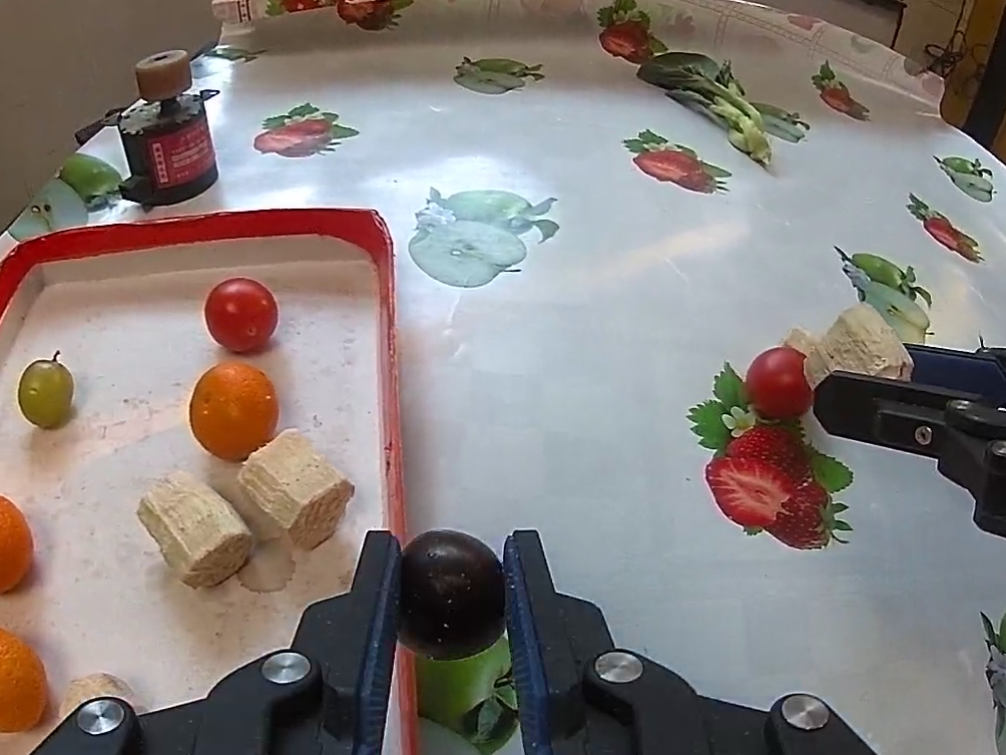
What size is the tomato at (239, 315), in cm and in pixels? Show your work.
Physical span ≈ 3.2 cm
Edge pixels: (223, 349), (257, 281)
Span in the image = sqrt((257 - 223)^2 + (349 - 281)^2) = 76 px
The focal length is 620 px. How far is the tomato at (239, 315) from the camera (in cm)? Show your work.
Depth = focal length * physical span / span in the image = 620 * 3.2 / 76 = 26.1 cm
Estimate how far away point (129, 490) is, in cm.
21.2
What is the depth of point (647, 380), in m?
0.261
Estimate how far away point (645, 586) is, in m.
0.199
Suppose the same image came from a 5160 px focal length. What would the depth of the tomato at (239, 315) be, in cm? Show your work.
Depth = focal length * physical span / span in the image = 5160 * 3.2 / 76 = 217.3 cm
